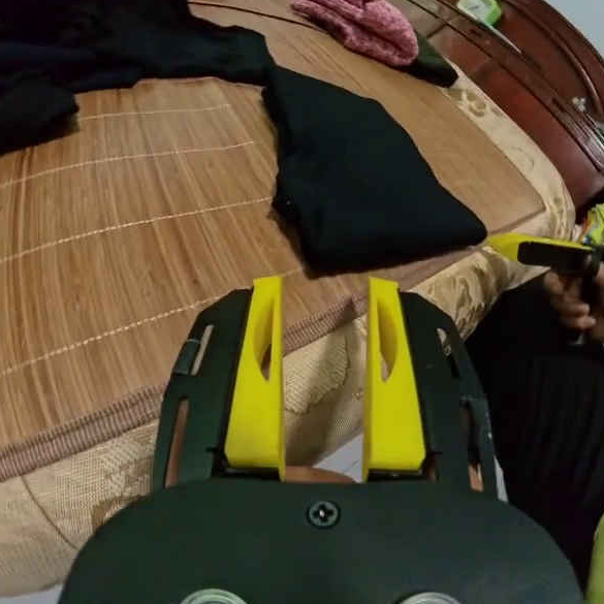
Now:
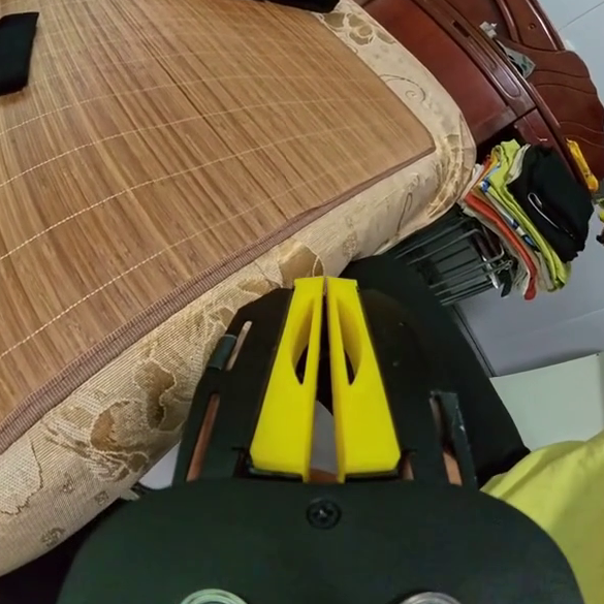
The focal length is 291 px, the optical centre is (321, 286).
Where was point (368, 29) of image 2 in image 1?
[482, 103]
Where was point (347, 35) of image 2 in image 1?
[466, 108]
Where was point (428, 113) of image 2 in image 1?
[538, 178]
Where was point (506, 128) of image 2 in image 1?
[599, 193]
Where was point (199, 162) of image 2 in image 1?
hidden
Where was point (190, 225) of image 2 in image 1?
hidden
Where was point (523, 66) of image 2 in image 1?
out of view
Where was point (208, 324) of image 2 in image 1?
[456, 287]
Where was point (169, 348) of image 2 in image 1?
[440, 294]
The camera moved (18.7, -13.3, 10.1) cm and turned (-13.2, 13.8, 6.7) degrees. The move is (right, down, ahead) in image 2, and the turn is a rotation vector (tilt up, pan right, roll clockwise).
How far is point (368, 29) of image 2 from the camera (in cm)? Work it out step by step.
In image 1: (482, 103)
Lens distortion: too large to triangulate
Depth: about 82.6 cm
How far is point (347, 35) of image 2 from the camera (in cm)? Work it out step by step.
In image 1: (466, 108)
Lens distortion: too large to triangulate
Depth: about 81.7 cm
